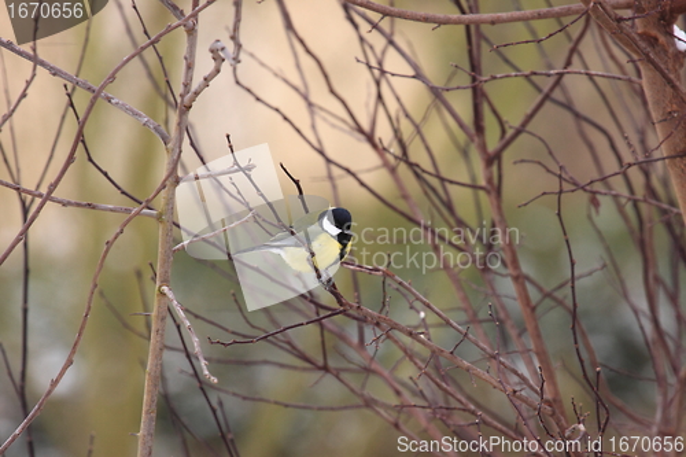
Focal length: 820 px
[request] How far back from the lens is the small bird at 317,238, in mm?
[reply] In camera coordinates, the small bird at 317,238 has a depth of 962 mm.
